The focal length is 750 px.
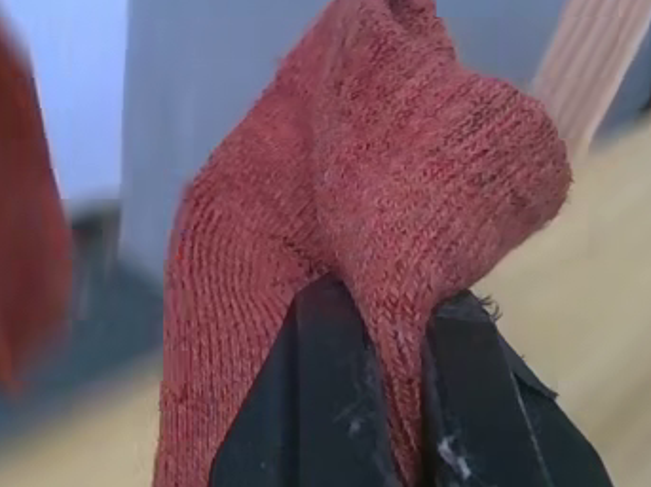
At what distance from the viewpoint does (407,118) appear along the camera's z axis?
9.0 cm

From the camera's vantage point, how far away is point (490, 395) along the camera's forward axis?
0.226ft

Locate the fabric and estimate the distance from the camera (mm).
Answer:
(346, 268), 86 mm

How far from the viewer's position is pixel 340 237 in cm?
8.9

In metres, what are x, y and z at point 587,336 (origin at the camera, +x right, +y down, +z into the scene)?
(0.100, 0.035, 0.287)

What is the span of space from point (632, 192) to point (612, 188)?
0.012 meters

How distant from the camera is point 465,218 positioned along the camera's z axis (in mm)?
83

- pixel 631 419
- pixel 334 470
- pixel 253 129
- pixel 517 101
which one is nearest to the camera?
pixel 334 470

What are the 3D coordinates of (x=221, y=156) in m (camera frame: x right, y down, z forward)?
(-0.017, -0.014, 0.120)

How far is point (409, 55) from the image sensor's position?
0.095 m

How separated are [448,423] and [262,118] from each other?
69 mm

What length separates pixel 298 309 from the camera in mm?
78

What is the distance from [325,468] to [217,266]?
50 mm

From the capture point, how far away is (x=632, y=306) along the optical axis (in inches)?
12.19

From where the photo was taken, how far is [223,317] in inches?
4.02

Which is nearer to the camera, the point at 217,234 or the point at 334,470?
the point at 334,470

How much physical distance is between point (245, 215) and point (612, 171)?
0.344 meters

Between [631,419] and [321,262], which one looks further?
[631,419]
